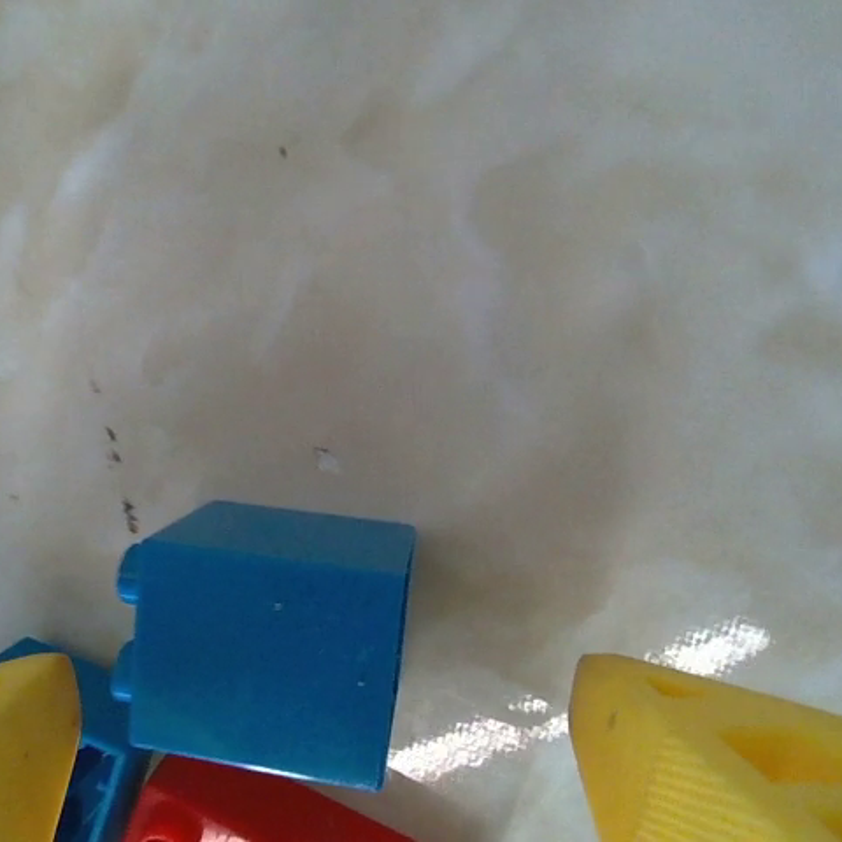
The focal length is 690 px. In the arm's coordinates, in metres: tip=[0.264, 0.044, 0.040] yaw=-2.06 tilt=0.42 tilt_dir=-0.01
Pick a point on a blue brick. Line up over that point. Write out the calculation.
Blue brick: at (269, 642)
Spot straight below the gripper: (327, 685)
Gap right in the picture ≈ -0.008 m
Gap up in the picture ≈ 0.006 m
Picture right, in the arm's axes = (cos(yaw), sin(yaw)) = (cos(-2.06), sin(-2.06)) = (-0.470, -0.883)
Picture up, in the arm's axes = (-sin(yaw), cos(yaw)) = (0.883, -0.470)
Move = gap right × picture right + gap up × picture up = -0.008 × (-0.470, -0.883) + 0.006 × (0.883, -0.470) = (0.009, 0.004) m
Target = tip + move = (0.264, 0.044) + (0.009, 0.004) = (0.273, 0.048) m
Distance to move = √(0.009² + 0.004²) = 0.010 m
Lined up before moving (within 0.02 m)? 0.010 < 0.02, so yes
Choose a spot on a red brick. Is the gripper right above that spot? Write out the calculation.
Red brick: at (235, 811)
Spot straight below the gripper: (327, 685)
Gap right in the picture ≈ -0.021 m
Gap up in the picture ≈ -0.034 m
Picture right, in the arm's axes = (cos(yaw), sin(yaw)) = (cos(-2.06), sin(-2.06)) = (-0.470, -0.883)
Picture up, in the arm's axes = (-sin(yaw), cos(yaw)) = (0.883, -0.470)
Move = gap right × picture right + gap up × picture up = -0.021 × (-0.470, -0.883) + (-0.034) × (0.883, -0.470) = (-0.020, 0.035) m
Target = tip + move = (0.264, 0.044) + (-0.020, 0.035) = (0.244, 0.079) m
Distance to move = √((-0.020)² + 0.035²) = 0.040 m
Lined up (within 0.02 m)? 0.040 ≥ 0.02, so no
